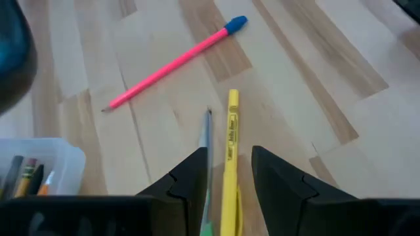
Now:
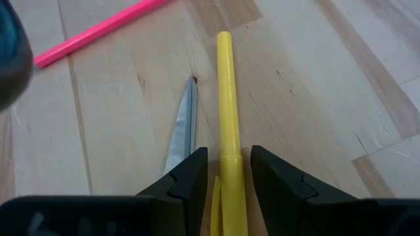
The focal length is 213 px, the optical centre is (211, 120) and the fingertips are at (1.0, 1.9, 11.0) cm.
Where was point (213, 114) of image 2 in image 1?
[222, 135]
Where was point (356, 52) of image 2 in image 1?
[314, 89]
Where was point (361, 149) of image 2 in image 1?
[314, 152]
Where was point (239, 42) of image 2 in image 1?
[237, 84]
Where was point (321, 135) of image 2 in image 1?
[289, 143]
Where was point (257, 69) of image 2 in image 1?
[249, 103]
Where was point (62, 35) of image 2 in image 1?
[123, 87]
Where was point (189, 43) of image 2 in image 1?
[205, 87]
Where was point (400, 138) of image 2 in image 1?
[340, 144]
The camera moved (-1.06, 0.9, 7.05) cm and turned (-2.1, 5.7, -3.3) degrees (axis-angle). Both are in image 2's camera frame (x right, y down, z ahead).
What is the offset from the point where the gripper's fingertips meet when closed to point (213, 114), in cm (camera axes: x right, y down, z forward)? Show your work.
Same point in image 1: (222, 135)
Lens distortion: small
With the camera's turn undone = (222, 135) rotated by (2.1, -5.7, 3.3) degrees = (200, 127)
Shift in x = 200 - 213 = -13 px
Pixels from centre = 200 - 211 = -11 px
Depth = (focal length × move right - pixels from centre × move ahead) / shift = (213 × (-1.06) - (-11) × 7.05) / (-13) = (-225.78 - (-77.55)) / (-13) = -148.23 / (-13) = 11.4 cm
Right of the camera = (x - centre x) × depth / focal length = (213 - 211) × 11.4 / 213 = 0.1 cm
Down from the camera = (y - centre y) × depth / focal length = (114 - 120) × 11.4 / 213 = -0.3 cm
From the fingertips = (right, down, depth) - fingertips = (0.1, -0.3, 11.4) - (1.0, 1.9, 11.0) = (-0.9, -2.2, 0.4) cm
Between the fingers? no
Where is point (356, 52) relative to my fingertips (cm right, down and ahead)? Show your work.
Same point in image 1: (314, 89)
Lens distortion: small
With the camera's turn undone = (314, 89) rotated by (2.1, -5.7, 3.3) degrees = (291, 88)
Shift in x = 291 - 356 = -65 px
Pixels from centre = 291 - 211 = 80 px
Depth = (focal length × move right - pixels from centre × move ahead) / shift = (213 × (-1.06) - 80 × 7.05) / (-65) = (-225.78 - 564) / (-65) = -789.78 / (-65) = 12.2 cm
Right of the camera = (x - centre x) × depth / focal length = (356 - 211) × 12.2 / 213 = 8.3 cm
Down from the camera = (y - centre y) × depth / focal length = (52 - 120) × 12.2 / 213 = -3.9 cm
From the fingertips = (right, down, depth) - fingertips = (8.3, -3.9, 12.2) - (1.0, 1.9, 11.0) = (7.3, -5.8, 1.2) cm
Between the fingers? no
